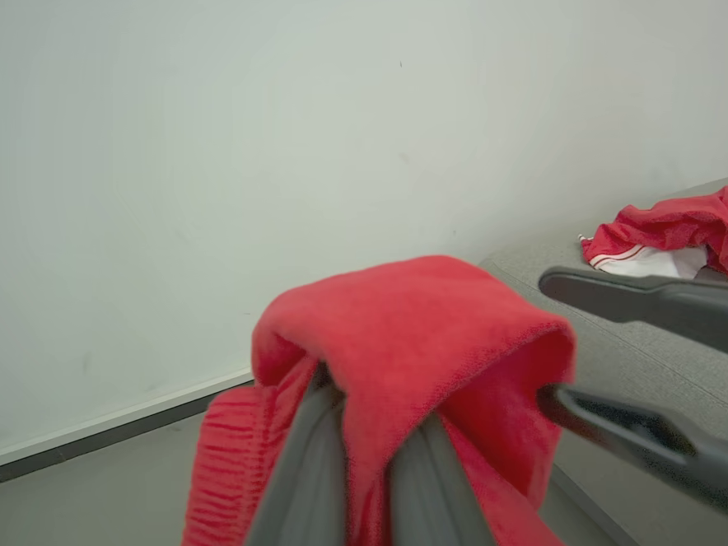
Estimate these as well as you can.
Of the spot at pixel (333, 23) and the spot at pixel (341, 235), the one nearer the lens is the spot at pixel (333, 23).
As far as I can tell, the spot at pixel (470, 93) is 79.1 cm from the camera.
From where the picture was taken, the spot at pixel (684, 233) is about 51.1 cm away.
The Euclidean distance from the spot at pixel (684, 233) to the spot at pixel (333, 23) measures 57.7 cm.
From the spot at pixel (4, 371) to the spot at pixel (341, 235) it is 60.4 cm.
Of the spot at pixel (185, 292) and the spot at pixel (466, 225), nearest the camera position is the spot at pixel (185, 292).
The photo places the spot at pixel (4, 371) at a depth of 59.6 cm.
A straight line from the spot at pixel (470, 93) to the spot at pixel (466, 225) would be 28.1 cm long.
